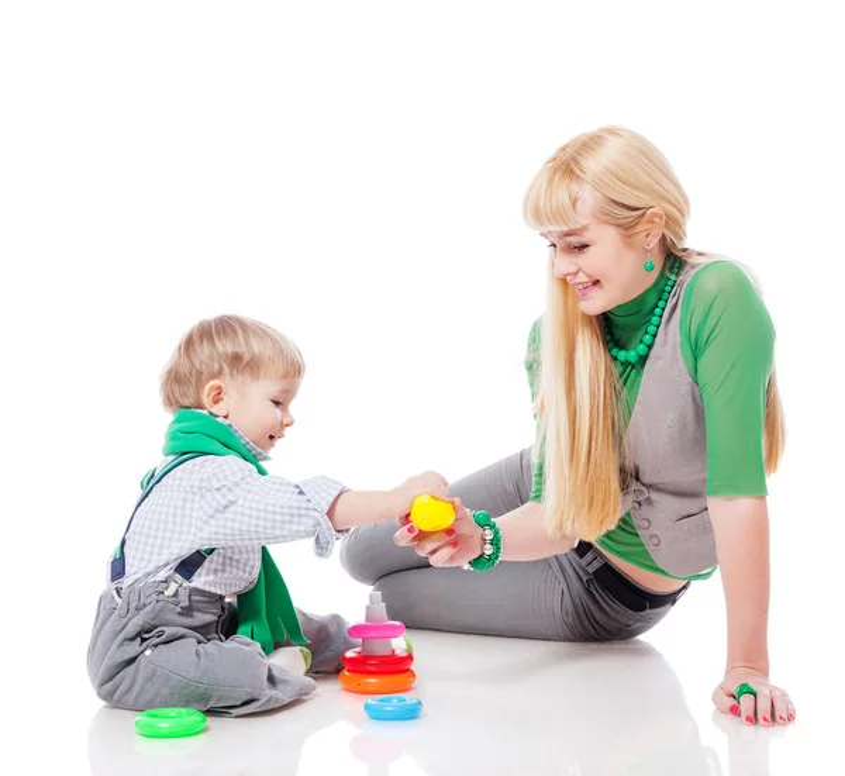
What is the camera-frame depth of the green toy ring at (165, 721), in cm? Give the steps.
Edge pixels: (133, 725), (206, 721)
True span across the line of sight ≈ 12.3 cm
Span in pixels = √((206 − 133)² + (725 − 721)²) = 73 px
Focal length ≈ 1180 px
Depth = focal length × true span / span in pixels = 1180 × 12.3 / 73 = 198.8 cm
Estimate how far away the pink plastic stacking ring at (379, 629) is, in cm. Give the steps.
Edge pixels: (347, 631), (405, 629)
True span across the line of sight ≈ 11.5 cm
Span in pixels = √((405 − 347)² + (631 − 629)²) = 58 px
Depth = focal length × true span / span in pixels = 1180 × 11.5 / 58 = 234.0 cm
